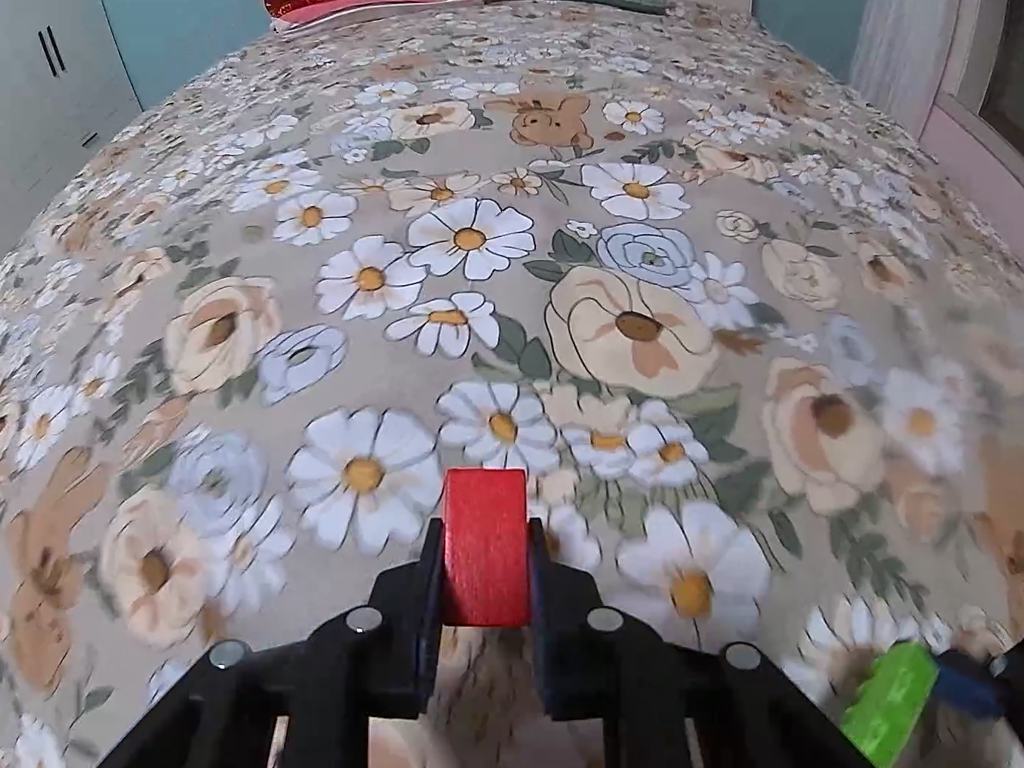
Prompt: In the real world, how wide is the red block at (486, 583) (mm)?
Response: 19 mm

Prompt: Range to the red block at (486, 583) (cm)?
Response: 9.8 cm

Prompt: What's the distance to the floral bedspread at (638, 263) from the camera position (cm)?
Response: 24.1 cm

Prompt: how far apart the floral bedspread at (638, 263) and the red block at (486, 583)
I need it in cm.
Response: 21.1 cm

